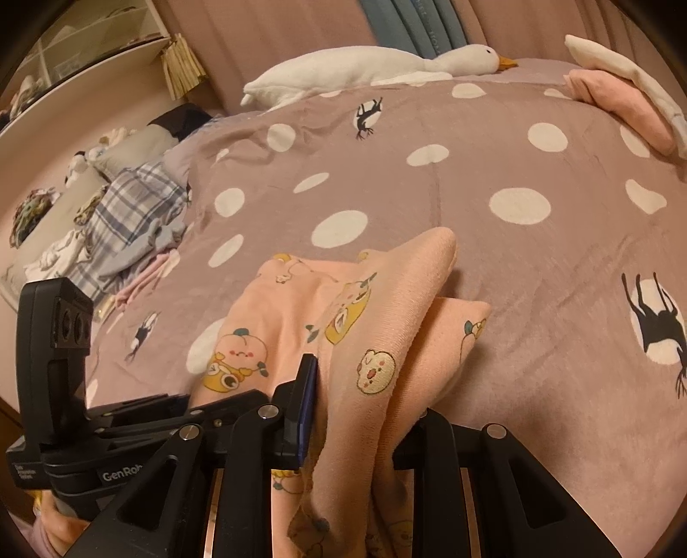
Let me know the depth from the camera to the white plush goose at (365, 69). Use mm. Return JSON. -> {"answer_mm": 475}
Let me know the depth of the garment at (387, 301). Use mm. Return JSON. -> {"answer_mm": 92}
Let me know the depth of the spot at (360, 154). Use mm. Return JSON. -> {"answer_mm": 414}
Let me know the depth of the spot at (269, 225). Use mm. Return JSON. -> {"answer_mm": 375}
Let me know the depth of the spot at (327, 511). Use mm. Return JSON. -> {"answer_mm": 63}
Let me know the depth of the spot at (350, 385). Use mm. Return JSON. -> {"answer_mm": 80}
